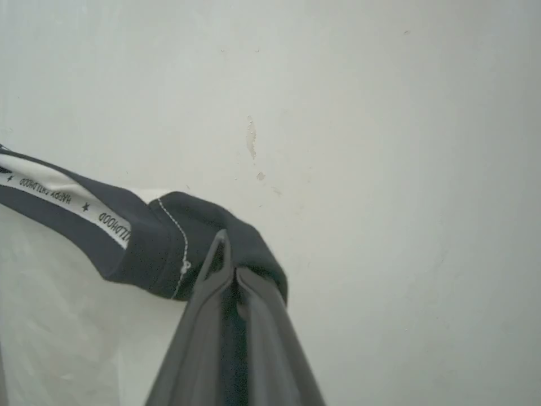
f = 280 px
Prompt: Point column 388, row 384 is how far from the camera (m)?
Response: 0.516

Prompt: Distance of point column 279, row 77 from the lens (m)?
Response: 0.466

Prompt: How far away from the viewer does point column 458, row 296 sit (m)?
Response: 0.471

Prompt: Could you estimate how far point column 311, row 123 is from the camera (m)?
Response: 0.517

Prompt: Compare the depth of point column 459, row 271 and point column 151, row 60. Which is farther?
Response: point column 459, row 271

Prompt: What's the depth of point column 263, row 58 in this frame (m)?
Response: 0.440

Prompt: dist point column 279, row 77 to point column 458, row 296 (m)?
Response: 0.456

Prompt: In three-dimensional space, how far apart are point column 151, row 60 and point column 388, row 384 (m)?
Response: 0.679

